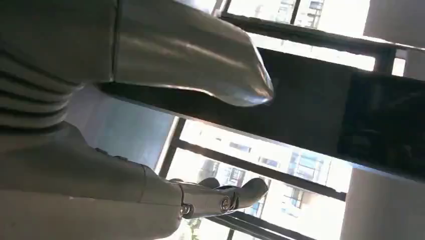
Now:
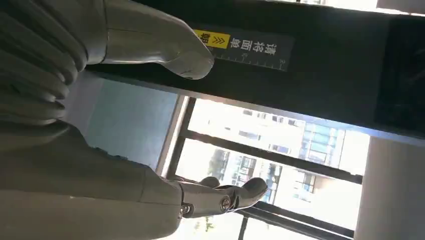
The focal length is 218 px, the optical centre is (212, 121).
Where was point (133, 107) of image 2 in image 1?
[135, 122]
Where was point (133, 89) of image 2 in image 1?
[137, 106]
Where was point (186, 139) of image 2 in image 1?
[177, 148]
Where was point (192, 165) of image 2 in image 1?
[181, 174]
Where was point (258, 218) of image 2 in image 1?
[245, 231]
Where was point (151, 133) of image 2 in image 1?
[149, 145]
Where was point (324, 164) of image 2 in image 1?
[312, 180]
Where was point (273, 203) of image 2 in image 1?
[260, 216]
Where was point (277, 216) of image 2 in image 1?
[264, 230]
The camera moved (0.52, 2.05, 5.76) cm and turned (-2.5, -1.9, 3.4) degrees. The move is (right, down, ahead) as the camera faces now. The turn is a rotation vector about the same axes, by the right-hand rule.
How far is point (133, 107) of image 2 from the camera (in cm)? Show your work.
Same point in image 1: (135, 122)
Lens distortion: small
Without the rotation = (135, 122) rotated by (2.5, 1.9, -3.4) degrees = (143, 117)
Disparity in x = 143 - 133 = 10 px
Pixels from centre = 143 - 212 = -69 px
Depth = (focal length · move right - pixels from centre · move ahead) / disparity = (218 · 0.52 - (-69) · 5.76) / 10 = (113.36 - (-397.44)) / 10 = 510.8 / 10 = 51.1 cm
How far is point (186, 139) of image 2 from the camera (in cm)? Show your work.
Same point in image 1: (177, 148)
Lens distortion: small
Without the rotation = (177, 148) rotated by (2.5, 1.9, -3.4) degrees = (186, 140)
Disparity in y = 140 - 139 = 1 px, too small to triangulate
Depth by eye ≈ 256.8 cm
